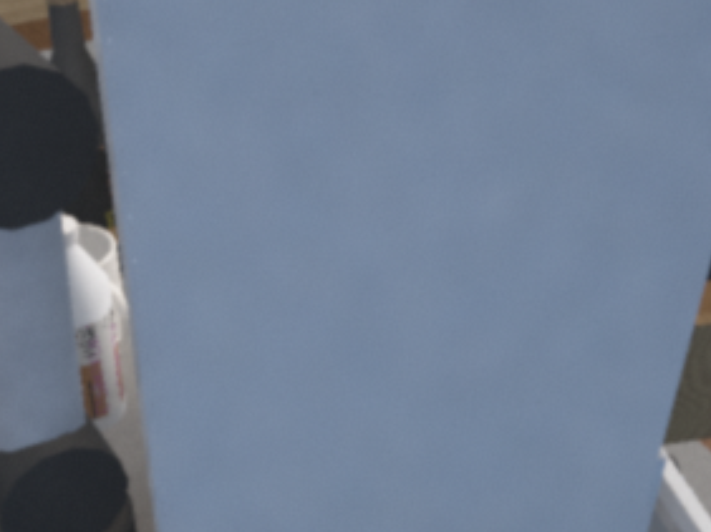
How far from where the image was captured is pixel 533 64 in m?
0.473

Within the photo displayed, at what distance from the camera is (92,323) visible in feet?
2.928

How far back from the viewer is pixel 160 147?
45.0 cm

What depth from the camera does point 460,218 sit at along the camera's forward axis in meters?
0.504

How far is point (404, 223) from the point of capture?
0.498 meters

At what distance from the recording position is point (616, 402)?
1.929ft

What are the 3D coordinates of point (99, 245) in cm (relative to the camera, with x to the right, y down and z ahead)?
(-24.0, -2.0, 104.4)

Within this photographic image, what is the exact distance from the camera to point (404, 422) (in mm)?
562

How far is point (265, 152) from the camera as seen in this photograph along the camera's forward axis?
0.463 m

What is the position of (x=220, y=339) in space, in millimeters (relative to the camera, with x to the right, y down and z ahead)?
(-61, 33, 507)

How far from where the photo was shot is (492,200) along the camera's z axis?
0.503m
